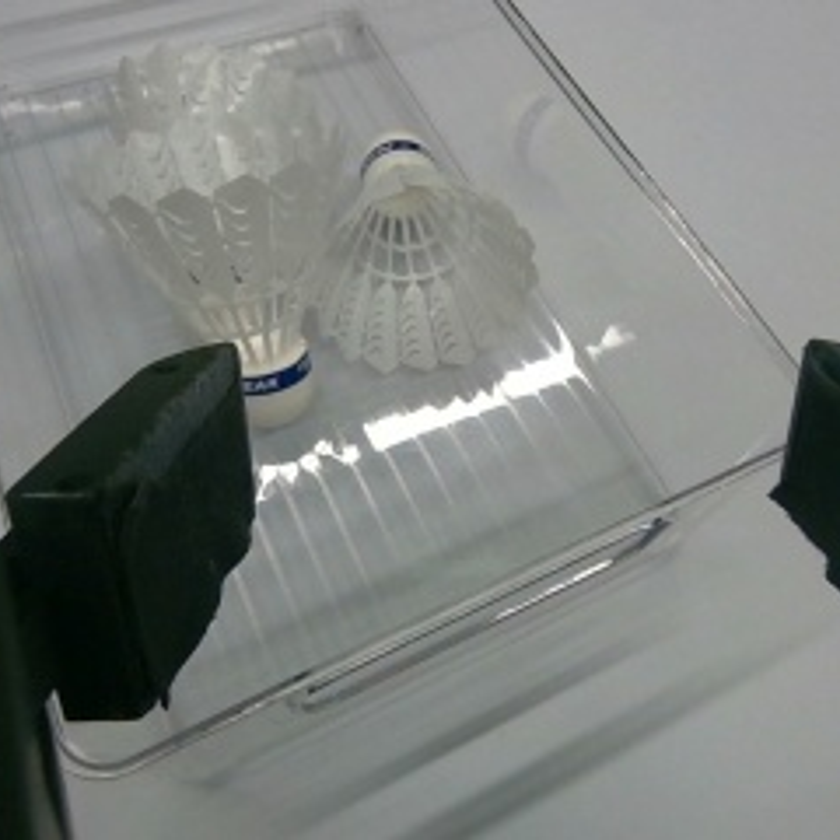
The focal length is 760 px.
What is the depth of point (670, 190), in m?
0.289
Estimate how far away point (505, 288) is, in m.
0.230
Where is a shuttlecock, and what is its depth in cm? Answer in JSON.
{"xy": [421, 306], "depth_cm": 24.4}
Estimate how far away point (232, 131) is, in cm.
20.9
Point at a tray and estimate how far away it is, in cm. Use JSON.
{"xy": [474, 484], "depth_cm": 22.4}
